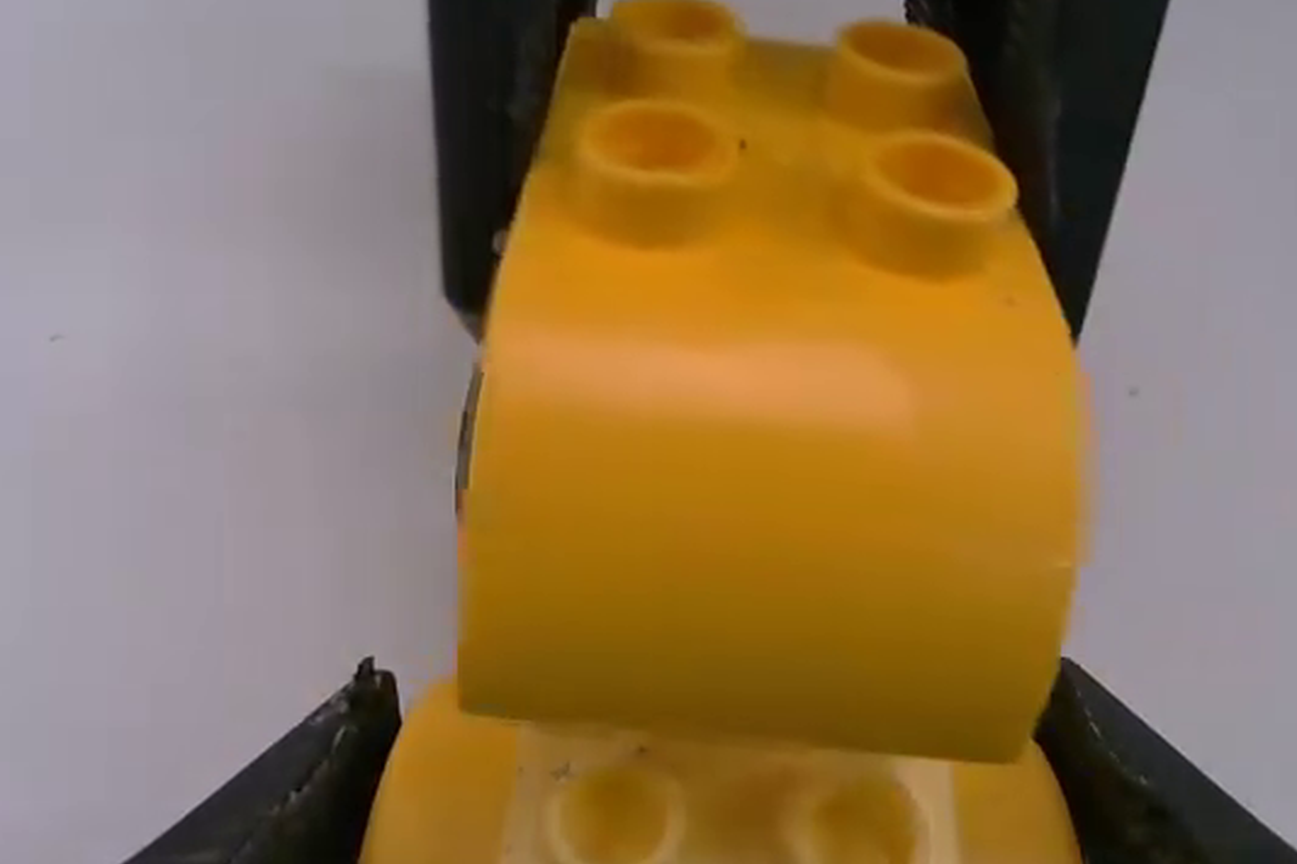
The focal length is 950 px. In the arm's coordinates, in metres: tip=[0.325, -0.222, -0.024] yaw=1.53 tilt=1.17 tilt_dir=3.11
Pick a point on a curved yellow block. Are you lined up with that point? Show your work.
Curved yellow block: pixel (772, 519)
Going straight down, the gripper lands at: (677, 726)
Error right in the picture ≈ 0.006 m
Error up in the picture ≈ -0.008 m (measured in the arm's xy plane; from this camera angle, the point appears above the landing spot)
Picture right, in the arm's axes = (cos(yaw), sin(yaw)) = (cos(1.53), sin(1.53)) = (0.041, 0.999)
Picture up, in the arm's axes = (-sin(yaw), cos(yaw)) = (-0.999, 0.041)
Move = error right × picture right + error up × picture up = 0.006 × (0.041, 0.999) + (-0.008) × (-0.999, 0.041) = (0.008, 0.006) m
New position = tip + move = (0.325, -0.222) + (0.008, 0.006) = (0.333, -0.216) m
Distance to move = √(0.008² + 0.006²) = 0.010 m
Lined up (within 0.02 m)? 0.010 < 0.02, so yes
